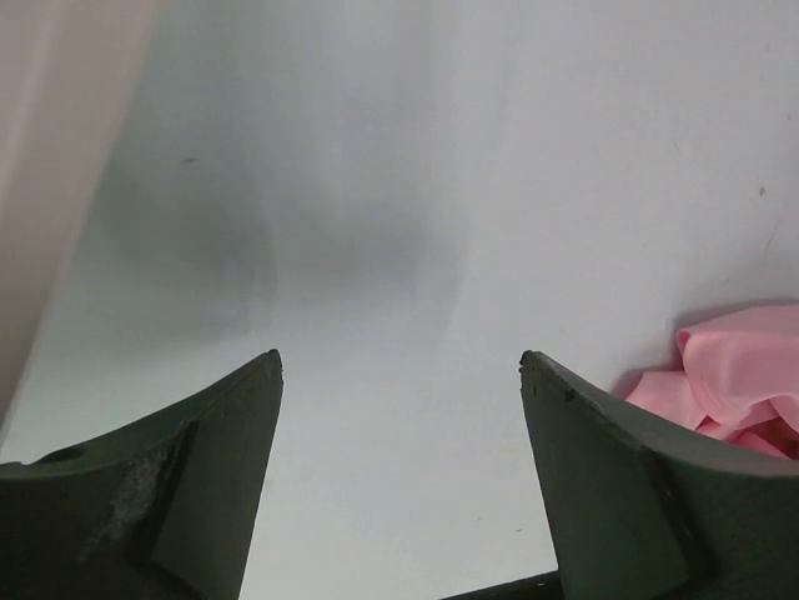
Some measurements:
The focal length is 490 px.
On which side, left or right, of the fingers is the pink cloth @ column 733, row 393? Right.
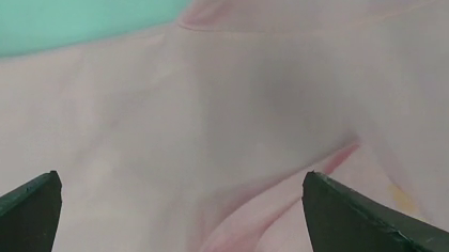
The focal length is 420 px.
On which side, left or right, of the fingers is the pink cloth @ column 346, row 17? Right.
